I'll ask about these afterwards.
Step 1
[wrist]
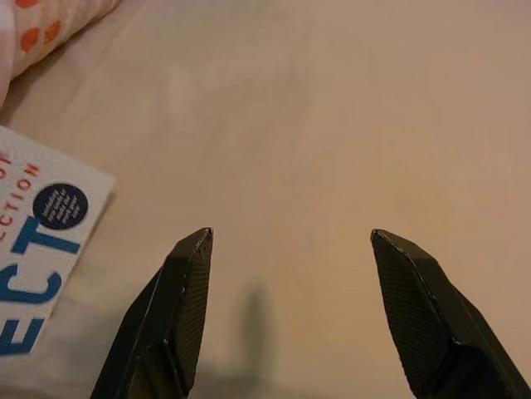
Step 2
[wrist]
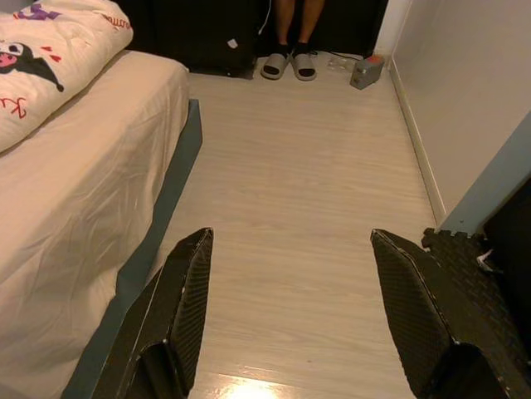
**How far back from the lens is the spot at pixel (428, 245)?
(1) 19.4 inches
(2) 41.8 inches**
(2) 41.8 inches

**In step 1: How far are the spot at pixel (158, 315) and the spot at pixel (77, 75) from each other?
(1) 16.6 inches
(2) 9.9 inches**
(1) 16.6 inches

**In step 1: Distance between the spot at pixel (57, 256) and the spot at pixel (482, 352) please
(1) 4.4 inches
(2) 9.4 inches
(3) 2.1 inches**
(2) 9.4 inches

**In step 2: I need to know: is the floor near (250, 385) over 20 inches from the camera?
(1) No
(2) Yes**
(2) Yes

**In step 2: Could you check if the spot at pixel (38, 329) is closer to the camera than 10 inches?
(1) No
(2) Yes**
(1) No

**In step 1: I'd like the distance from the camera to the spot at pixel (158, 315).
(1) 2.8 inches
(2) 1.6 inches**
(1) 2.8 inches

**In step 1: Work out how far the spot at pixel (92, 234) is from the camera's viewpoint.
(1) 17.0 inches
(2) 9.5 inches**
(2) 9.5 inches

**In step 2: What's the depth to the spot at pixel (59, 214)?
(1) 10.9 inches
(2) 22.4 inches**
(2) 22.4 inches

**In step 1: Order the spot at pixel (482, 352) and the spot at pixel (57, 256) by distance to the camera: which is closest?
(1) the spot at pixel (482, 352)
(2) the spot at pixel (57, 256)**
(1) the spot at pixel (482, 352)

